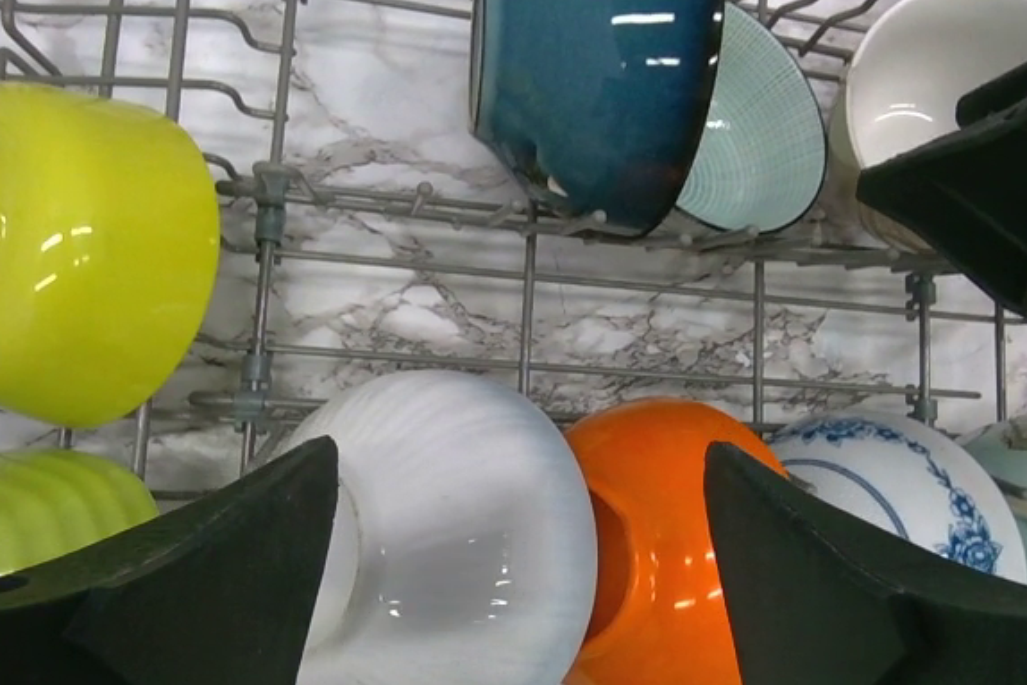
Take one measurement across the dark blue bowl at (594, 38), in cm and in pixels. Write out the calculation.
Actual size ≈ 7.8 cm
Edges: (471, 82), (712, 82)
Size in the image = 712 - 471 = 241 px
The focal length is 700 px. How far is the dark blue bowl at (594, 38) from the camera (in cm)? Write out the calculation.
Depth = focal length × actual size / size in the image = 700 × 7.8 / 241 = 22.7 cm
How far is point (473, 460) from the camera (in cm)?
19.7
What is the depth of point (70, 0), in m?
0.312
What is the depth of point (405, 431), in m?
0.197
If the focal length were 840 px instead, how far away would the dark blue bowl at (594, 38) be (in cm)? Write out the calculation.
Depth = focal length × actual size / size in the image = 840 × 7.8 / 241 = 27.2 cm
